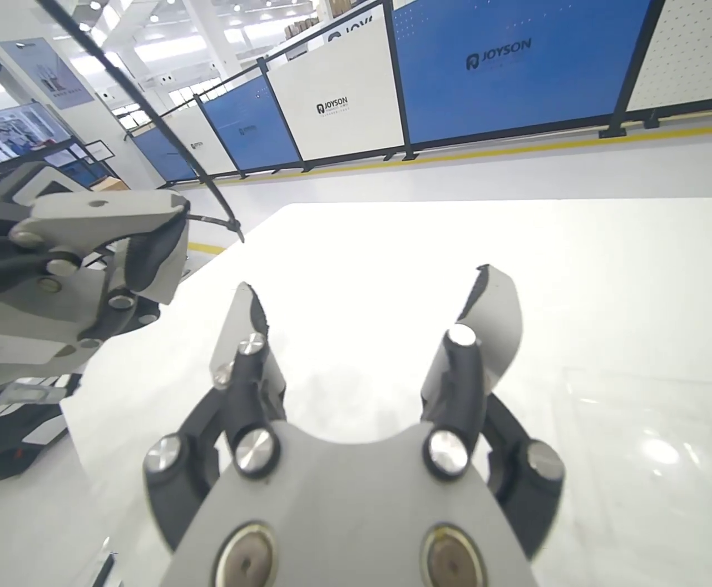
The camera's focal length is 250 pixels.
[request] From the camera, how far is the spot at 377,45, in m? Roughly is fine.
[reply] 1.70 metres.
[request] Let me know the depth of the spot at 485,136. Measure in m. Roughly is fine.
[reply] It's roughly 1.82 metres from the lens.
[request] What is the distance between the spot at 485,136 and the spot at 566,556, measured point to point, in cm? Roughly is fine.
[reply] I'd say 217 centimetres.
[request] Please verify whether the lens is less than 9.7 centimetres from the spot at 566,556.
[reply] No
